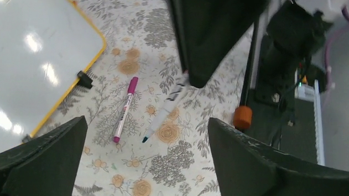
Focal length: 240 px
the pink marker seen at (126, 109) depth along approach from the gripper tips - 17.4 cm
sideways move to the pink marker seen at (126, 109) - left 4.1 cm
